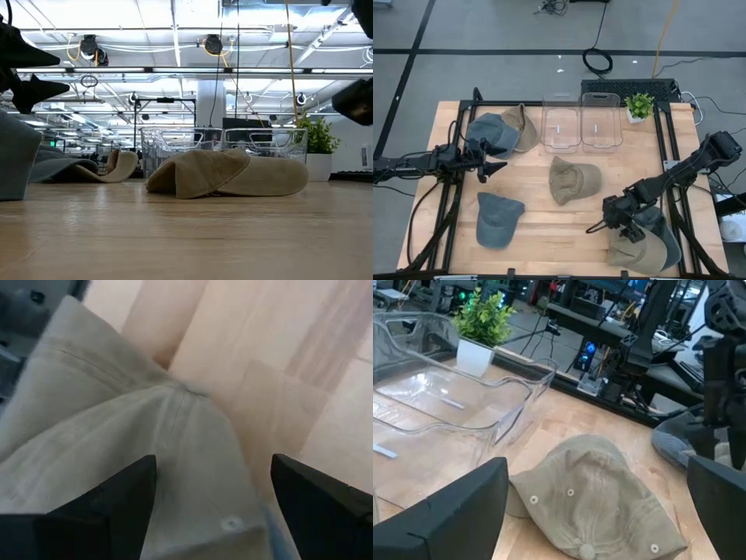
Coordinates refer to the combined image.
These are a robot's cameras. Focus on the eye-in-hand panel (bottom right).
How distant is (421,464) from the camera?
357mm

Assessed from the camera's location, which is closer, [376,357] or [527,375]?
[376,357]

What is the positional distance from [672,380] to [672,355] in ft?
0.92

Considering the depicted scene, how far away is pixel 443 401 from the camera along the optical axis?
1.669 ft

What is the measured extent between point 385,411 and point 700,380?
93.6cm

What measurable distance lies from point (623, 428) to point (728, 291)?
324 millimetres

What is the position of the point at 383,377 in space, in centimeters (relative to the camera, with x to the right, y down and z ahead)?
(-26.5, -6.4, 47.8)

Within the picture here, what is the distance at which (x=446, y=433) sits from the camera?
16.78 inches

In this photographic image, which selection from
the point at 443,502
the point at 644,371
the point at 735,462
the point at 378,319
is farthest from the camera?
the point at 644,371

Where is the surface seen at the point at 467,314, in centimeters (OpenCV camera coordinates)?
(-17.8, -20.4, 61.3)

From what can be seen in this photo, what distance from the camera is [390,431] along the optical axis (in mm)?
389

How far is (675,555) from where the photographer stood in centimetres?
34.3

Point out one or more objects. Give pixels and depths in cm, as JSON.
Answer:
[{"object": "plant", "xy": [481, 329], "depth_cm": 63.5}, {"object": "bins", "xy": [396, 378], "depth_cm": 48.9}, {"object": "khaki cap", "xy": [591, 501], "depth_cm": 32.1}]

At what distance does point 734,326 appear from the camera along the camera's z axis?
1.426ft

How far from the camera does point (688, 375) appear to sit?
110.5cm

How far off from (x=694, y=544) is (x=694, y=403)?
2.337 ft

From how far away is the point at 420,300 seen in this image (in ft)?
14.81

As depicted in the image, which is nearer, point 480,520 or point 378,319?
point 480,520
